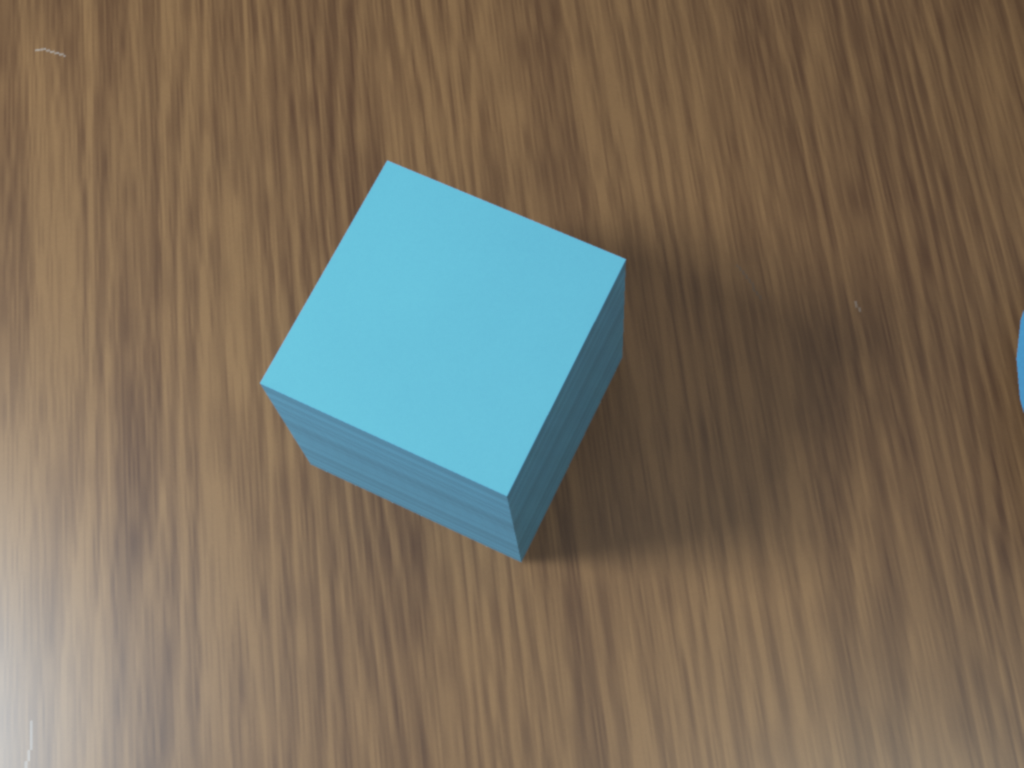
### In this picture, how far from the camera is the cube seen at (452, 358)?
268 millimeters

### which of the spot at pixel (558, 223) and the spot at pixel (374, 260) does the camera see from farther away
The spot at pixel (558, 223)

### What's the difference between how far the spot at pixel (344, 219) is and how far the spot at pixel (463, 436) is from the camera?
72 millimeters

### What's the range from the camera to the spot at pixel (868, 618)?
297 millimeters

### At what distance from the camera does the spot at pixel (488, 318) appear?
270 millimeters

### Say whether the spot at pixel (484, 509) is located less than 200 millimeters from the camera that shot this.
Nope

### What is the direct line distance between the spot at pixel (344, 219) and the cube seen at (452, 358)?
79 millimeters

